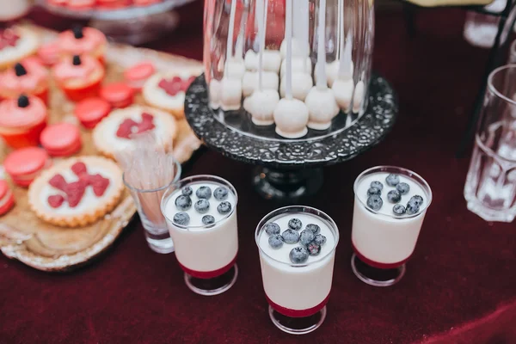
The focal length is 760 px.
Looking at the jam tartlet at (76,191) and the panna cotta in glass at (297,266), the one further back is the jam tartlet.
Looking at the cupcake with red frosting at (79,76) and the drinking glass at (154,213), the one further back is the cupcake with red frosting.
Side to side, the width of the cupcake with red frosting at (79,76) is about 56 millimetres.
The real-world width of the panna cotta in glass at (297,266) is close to 54 millimetres.
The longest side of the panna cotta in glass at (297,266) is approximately 98 millimetres.
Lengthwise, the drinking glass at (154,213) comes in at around 82 millimetres.
